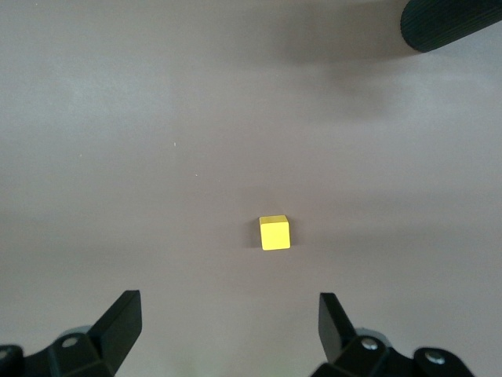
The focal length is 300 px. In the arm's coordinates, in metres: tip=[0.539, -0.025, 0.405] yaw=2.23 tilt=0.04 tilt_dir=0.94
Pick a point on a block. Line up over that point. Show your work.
Block: pixel (274, 232)
Spot straight below the gripper: (242, 187)
Gap right in the picture ≈ 0.055 m
Gap up in the picture ≈ -0.074 m
Picture right, in the arm's axes = (cos(yaw), sin(yaw)) = (cos(2.23), sin(2.23)) = (-0.612, 0.790)
Picture up, in the arm's axes = (-sin(yaw), cos(yaw)) = (-0.790, -0.612)
Move = gap right × picture right + gap up × picture up = 0.055 × (-0.612, 0.790) + (-0.074) × (-0.790, -0.612) = (0.025, 0.089) m
Target = tip + move = (0.539, -0.025) + (0.025, 0.089) = (0.564, 0.064) m
Distance to move = √(0.025² + 0.089²) = 0.092 m
Already lined up (within 0.02 m)? 0.092 ≥ 0.02, so no
